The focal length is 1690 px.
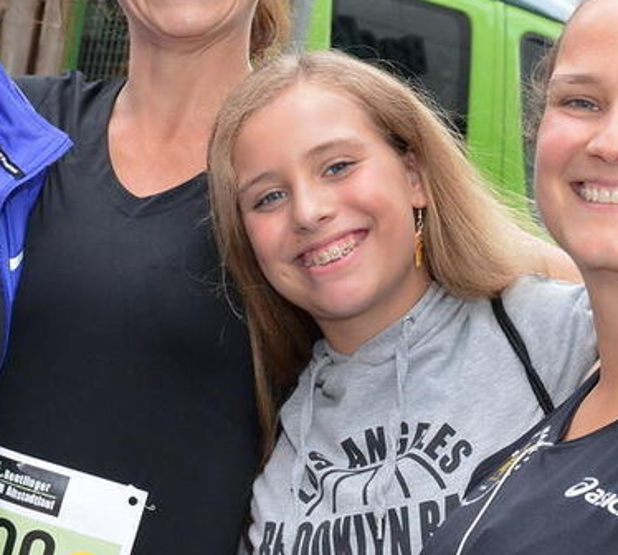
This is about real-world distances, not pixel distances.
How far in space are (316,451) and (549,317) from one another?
1.29ft

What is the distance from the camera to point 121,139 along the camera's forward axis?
9.31 ft

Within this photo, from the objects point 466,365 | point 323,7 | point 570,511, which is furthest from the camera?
point 323,7

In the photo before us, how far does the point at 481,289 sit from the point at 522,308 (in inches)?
2.8

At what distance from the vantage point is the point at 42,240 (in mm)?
2646

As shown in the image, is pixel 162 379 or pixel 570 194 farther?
pixel 162 379

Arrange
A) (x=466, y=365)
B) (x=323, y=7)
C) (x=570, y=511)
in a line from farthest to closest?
(x=323, y=7) > (x=466, y=365) > (x=570, y=511)

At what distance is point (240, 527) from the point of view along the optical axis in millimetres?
2631

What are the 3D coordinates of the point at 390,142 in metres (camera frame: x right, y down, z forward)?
(0.13, -0.21, 2.67)

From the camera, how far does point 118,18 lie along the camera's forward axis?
18.0 ft

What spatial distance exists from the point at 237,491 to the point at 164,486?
12 centimetres

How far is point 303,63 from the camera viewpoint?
2.70 metres

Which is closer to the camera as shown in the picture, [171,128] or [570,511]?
[570,511]

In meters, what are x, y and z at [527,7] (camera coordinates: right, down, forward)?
(0.95, -1.18, 7.47)

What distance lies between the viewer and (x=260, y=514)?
2559mm

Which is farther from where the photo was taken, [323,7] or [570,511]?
[323,7]

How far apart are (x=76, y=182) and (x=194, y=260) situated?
240mm

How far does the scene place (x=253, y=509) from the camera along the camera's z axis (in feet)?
8.55

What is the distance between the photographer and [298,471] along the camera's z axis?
251 cm

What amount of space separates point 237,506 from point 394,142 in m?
0.62

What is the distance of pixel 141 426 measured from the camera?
101 inches

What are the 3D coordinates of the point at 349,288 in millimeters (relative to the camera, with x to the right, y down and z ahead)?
(60, 16, 2537)

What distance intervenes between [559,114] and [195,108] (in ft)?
3.21
